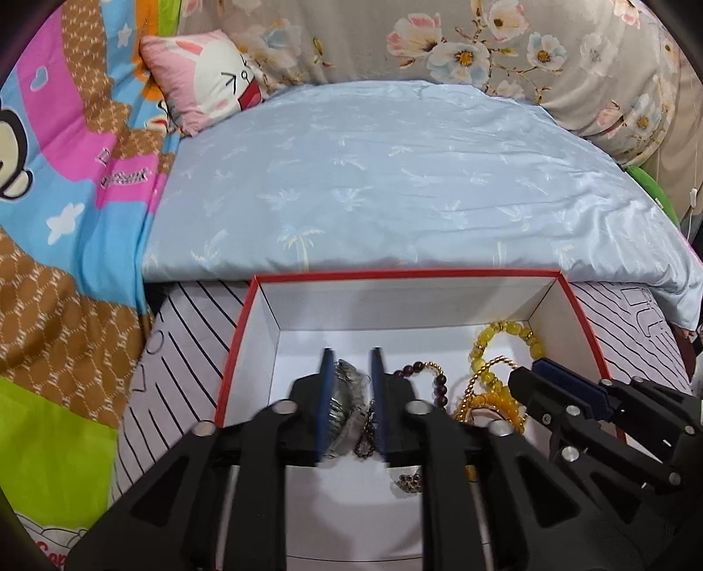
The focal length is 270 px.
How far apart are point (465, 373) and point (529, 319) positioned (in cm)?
8.6

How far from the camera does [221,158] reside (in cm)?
37.1

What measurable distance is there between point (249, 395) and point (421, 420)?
0.116 meters

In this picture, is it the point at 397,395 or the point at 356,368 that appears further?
the point at 356,368

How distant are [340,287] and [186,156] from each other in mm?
460

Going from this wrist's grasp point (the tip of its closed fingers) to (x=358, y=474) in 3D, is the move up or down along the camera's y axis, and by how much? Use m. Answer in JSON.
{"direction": "down", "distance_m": 0.085}

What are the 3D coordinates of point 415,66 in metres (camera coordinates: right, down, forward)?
(0.210, -0.720, 0.656)

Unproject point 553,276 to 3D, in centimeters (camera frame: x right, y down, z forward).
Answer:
(15.5, -0.7, 16.5)

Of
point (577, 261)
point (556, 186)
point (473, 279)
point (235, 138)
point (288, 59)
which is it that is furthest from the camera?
point (288, 59)

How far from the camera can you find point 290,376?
0.618ft

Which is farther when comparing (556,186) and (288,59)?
(288,59)

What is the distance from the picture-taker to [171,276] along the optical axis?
0.228m

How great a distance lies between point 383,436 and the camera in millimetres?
68

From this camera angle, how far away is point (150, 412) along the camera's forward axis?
0.520 ft

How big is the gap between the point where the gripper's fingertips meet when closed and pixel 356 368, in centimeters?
6.6

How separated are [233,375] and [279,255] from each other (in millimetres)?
117

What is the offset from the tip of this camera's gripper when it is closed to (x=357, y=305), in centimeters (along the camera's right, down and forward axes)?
(0.4, -2.1, 5.9)

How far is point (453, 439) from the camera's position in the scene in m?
0.061

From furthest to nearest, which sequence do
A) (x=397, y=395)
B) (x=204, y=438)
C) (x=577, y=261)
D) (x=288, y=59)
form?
(x=288, y=59), (x=577, y=261), (x=397, y=395), (x=204, y=438)

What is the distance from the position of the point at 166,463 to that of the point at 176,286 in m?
0.253

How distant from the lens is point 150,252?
231 mm

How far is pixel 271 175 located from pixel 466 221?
0.786 ft

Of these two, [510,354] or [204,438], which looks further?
[510,354]

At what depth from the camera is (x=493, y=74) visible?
62.3cm

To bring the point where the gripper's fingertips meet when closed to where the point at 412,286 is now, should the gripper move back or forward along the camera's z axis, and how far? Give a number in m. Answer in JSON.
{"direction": "forward", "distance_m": 0.045}

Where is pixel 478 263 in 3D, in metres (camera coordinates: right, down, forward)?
(0.108, -0.019, 0.212)

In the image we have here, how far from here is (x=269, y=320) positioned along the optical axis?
19.3cm
